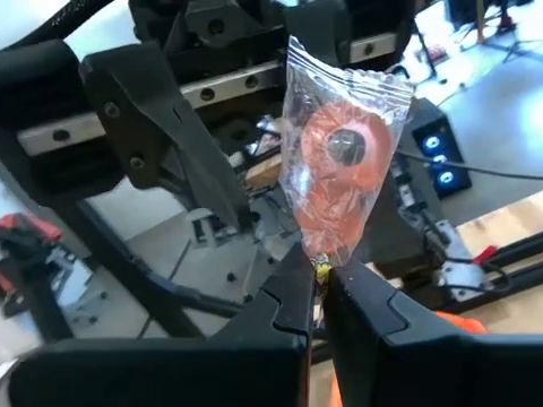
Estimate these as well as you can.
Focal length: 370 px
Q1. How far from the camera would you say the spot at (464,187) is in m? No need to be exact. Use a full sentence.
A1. The distance from the camera to the spot at (464,187) is 2.12 meters.

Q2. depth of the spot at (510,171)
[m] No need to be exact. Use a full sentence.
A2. From where the picture was taken, the spot at (510,171) is about 2.05 meters away.

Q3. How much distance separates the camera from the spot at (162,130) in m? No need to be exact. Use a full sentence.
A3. By my estimate, the spot at (162,130) is 0.13 meters from the camera.

